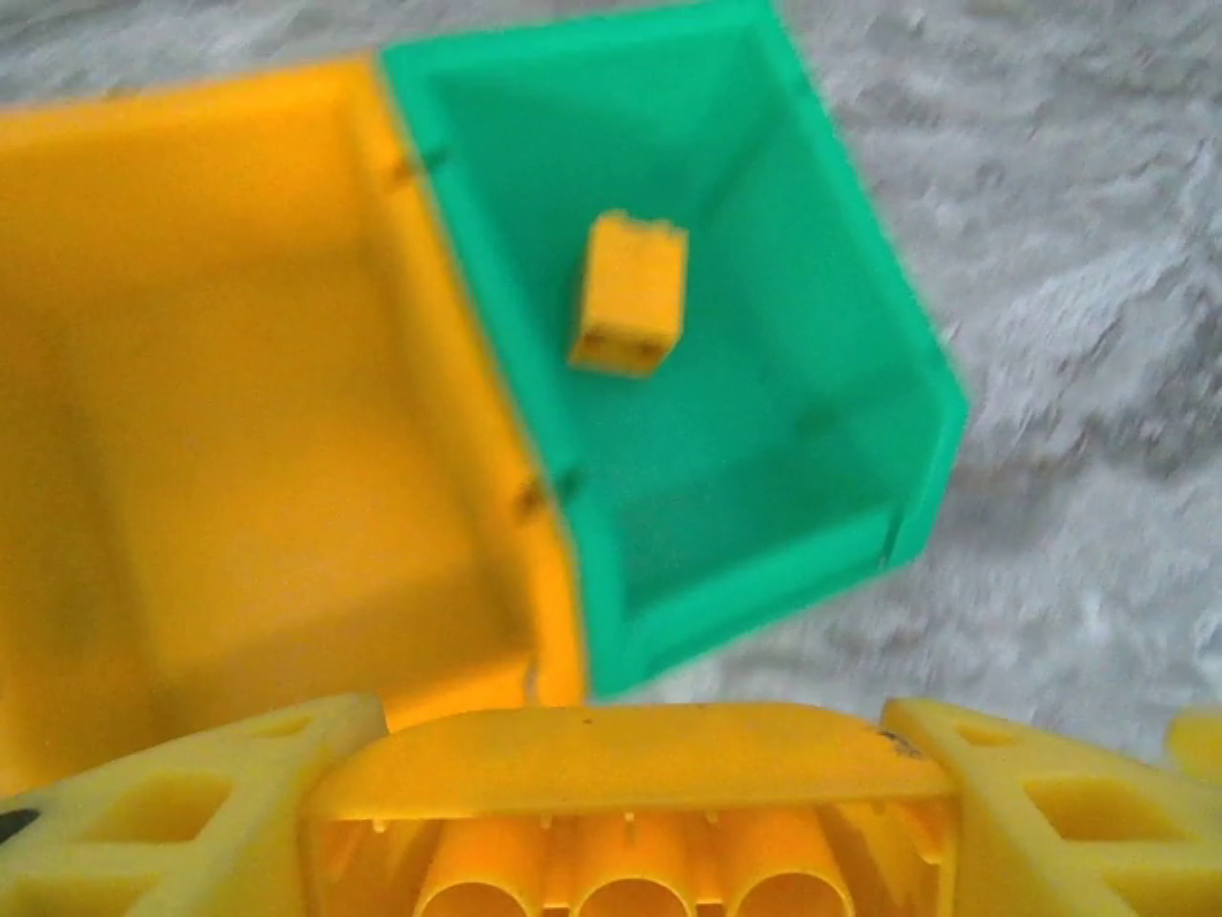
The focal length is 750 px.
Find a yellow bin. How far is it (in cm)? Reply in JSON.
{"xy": [193, 440], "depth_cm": 22.9}
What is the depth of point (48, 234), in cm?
19.1
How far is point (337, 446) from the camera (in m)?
0.239
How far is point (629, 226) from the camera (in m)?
0.246
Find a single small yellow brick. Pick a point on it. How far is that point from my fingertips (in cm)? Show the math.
Where the fingertips would meet: at (630, 741), depth: about 9.3 cm
Single small yellow brick: at (631, 289), depth: about 24.0 cm
Forward = object depth - fingertip depth = 24.0 - 9.3 = 14.7 cm
Right of the fingertips: about 0.2 cm
Down from the fingertips: about -9.0 cm
Total distance = sqrt(forward^2 + right^2 + down^2) = sqrt(14.7^2 + 0.2^2 + (-9.0)^2) = 17.2 cm
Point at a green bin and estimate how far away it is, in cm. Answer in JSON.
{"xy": [841, 325], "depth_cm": 23.4}
